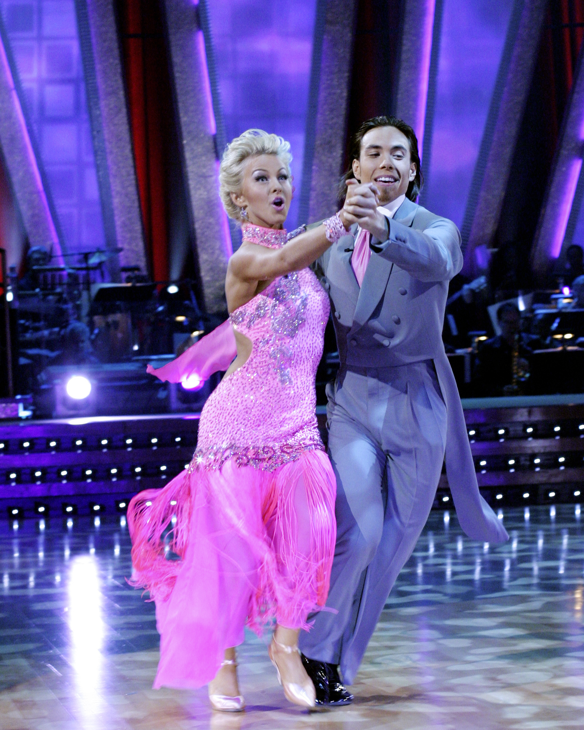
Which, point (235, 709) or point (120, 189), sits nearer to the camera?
point (235, 709)

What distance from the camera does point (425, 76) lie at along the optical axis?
1728cm

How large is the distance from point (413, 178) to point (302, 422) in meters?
0.79

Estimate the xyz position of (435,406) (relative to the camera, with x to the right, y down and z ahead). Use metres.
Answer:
(0.38, 0.11, 4.84)

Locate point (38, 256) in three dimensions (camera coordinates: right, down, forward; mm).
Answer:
(-2285, -976, 16625)

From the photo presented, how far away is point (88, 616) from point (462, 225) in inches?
449

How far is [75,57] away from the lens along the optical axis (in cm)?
1664

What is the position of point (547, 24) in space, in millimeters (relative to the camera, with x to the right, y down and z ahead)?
(2397, -3195, 17344)

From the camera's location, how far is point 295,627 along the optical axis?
4.52 meters

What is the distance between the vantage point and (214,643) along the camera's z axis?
4.43 m

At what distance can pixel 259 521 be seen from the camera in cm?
461

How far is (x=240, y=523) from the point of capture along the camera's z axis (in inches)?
180

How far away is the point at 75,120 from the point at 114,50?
72cm

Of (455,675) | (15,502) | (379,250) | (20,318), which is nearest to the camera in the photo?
(379,250)

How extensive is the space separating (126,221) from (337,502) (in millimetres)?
12445

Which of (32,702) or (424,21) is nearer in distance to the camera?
(32,702)

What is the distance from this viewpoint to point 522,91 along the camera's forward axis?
1733 cm

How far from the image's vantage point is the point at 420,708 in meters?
4.52

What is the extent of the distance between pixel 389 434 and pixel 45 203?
12411mm

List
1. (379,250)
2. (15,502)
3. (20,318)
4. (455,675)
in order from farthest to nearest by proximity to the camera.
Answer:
(20,318)
(15,502)
(455,675)
(379,250)

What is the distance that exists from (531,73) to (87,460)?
752 centimetres

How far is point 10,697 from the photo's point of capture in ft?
16.3

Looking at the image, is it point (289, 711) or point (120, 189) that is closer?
point (289, 711)
